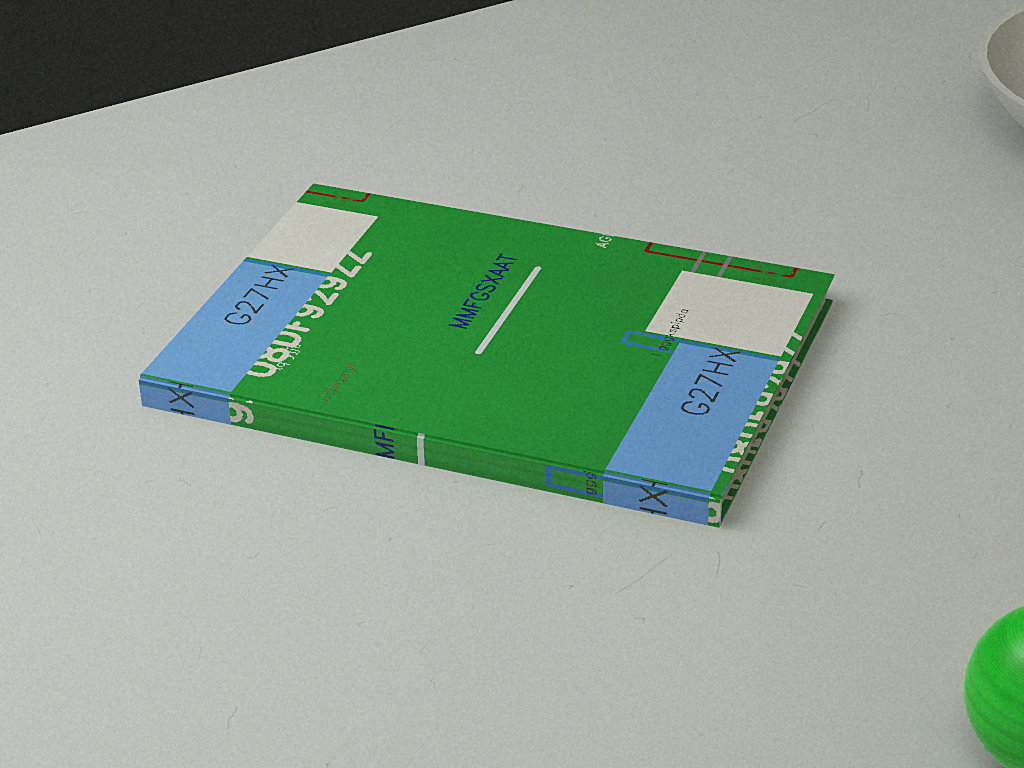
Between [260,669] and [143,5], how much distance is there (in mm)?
1921

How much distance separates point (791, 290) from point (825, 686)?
6.70 inches

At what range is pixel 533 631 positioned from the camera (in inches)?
24.16

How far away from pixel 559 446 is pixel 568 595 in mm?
54

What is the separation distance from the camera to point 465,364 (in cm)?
69.8

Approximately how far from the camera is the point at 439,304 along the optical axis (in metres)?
0.726

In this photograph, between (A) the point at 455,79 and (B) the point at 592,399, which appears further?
(A) the point at 455,79

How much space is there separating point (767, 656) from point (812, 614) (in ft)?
0.068

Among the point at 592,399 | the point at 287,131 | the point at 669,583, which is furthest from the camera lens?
the point at 287,131

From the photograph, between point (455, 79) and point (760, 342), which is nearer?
point (760, 342)

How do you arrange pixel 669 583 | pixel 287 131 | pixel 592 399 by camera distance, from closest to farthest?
1. pixel 669 583
2. pixel 592 399
3. pixel 287 131

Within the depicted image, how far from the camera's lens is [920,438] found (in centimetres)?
68.0

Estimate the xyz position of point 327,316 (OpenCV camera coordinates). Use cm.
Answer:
(-5.6, -2.0, 72.2)

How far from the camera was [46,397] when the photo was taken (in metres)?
0.707

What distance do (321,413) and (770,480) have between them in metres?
0.129

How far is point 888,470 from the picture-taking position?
66.8 cm

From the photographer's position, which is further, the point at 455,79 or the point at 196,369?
the point at 455,79

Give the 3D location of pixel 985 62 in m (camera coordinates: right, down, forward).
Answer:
(0.161, -0.109, 0.810)

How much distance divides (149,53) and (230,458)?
5.671 feet

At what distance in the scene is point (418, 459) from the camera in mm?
674

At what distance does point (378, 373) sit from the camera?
69.5 centimetres

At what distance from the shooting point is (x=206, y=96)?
866mm

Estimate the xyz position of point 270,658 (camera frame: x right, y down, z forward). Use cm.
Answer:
(-6.2, 7.0, 60.7)
